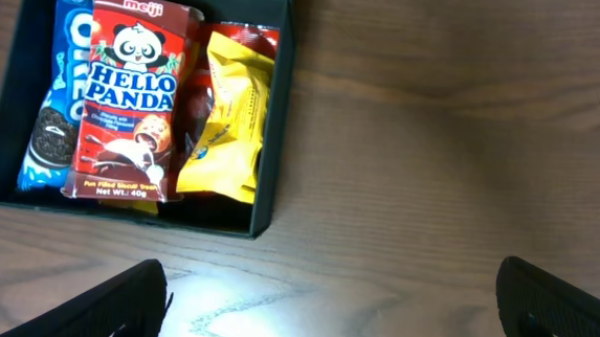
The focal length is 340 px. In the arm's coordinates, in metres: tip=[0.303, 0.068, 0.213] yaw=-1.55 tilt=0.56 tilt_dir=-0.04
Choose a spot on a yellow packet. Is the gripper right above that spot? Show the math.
Yellow packet: at (218, 171)
Spot straight below the gripper: (317, 229)
Gap right in the image ≈ -0.069 m
Gap up in the image ≈ 0.045 m
Image right, in the arm's axes = (cos(yaw), sin(yaw)) = (cos(-1.55), sin(-1.55)) = (0.021, -1.000)
Image up, in the arm's axes = (-sin(yaw), cos(yaw)) = (1.000, 0.021)
Move = gap right × image right + gap up × image up = -0.069 × (0.021, -1.000) + 0.045 × (1.000, 0.021) = (0.044, 0.070) m
Target = tip + move = (0.303, 0.068) + (0.044, 0.070) = (0.347, 0.138) m
Distance to move = √(0.044² + 0.070²) = 0.083 m
Lined up (within 0.02 m)? 0.083 ≥ 0.02, so no
